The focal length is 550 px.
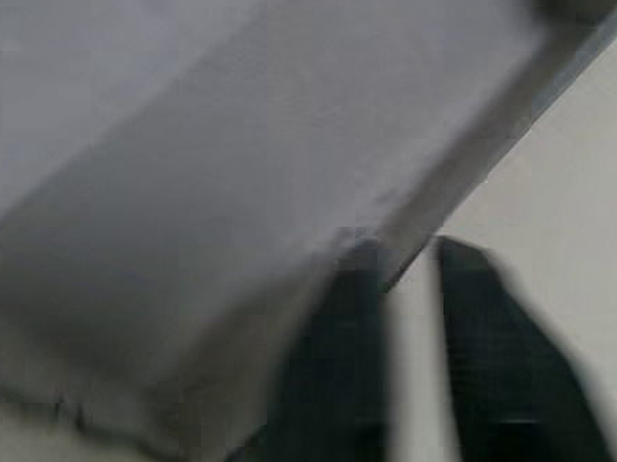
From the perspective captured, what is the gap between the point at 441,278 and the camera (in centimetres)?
8.0

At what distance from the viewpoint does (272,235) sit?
0.384 feet

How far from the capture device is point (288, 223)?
119 millimetres

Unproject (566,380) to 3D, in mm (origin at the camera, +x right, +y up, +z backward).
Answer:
(30, -18, -62)

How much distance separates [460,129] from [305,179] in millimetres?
45

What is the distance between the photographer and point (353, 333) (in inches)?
2.82

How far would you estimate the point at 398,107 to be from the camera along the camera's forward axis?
5.10 inches

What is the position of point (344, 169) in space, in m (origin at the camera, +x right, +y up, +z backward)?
(0.008, 0.014, -0.124)

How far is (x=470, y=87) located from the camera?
0.14 meters

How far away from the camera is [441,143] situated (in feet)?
0.44

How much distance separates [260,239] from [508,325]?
2.37 inches

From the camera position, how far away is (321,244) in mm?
121

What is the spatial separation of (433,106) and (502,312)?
76 mm

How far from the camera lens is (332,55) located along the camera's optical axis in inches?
4.90

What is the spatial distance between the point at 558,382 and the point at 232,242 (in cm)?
7.1

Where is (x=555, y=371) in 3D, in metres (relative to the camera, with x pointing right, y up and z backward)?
(0.029, -0.017, -0.063)

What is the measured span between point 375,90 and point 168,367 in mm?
76
